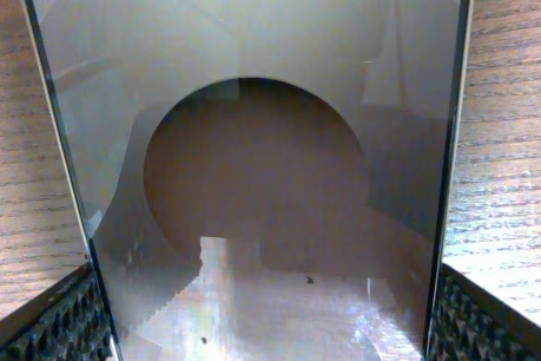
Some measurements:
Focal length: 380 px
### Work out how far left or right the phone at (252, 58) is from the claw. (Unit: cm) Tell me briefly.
0.3 cm left or so.

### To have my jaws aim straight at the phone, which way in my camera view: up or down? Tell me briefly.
In the picture, up.

